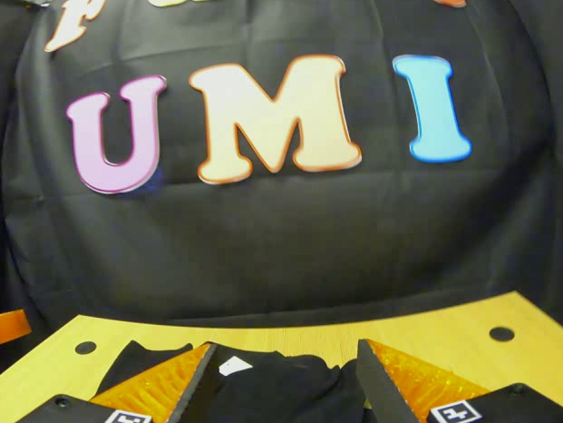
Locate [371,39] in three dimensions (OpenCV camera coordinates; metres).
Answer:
(0.217, -0.482, 0.596)

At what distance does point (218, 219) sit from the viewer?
628mm

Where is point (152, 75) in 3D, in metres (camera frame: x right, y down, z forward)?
(-0.295, -0.369, 0.589)

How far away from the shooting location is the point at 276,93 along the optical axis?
1.964 ft

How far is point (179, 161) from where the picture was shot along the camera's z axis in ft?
2.01

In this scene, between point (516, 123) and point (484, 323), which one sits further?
point (516, 123)

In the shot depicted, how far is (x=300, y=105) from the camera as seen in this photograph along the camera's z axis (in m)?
0.60

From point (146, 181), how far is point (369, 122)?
1.671ft

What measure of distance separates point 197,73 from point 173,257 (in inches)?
18.74

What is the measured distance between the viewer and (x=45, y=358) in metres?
0.38

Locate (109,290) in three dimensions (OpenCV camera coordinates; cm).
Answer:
(-45.0, 22.0, 66.1)

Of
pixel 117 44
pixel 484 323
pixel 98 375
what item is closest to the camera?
pixel 98 375

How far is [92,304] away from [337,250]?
0.67 m

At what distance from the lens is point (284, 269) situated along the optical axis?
0.64 meters

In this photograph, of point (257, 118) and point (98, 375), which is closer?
point (98, 375)

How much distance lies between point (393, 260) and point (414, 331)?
218 mm

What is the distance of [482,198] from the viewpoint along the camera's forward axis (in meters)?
0.62

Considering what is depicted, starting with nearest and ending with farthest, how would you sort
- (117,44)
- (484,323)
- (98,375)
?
(98,375), (484,323), (117,44)

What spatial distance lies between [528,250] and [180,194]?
37.42 inches

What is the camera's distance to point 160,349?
475 millimetres

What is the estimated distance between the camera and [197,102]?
1.957ft

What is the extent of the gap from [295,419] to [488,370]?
0.30 m
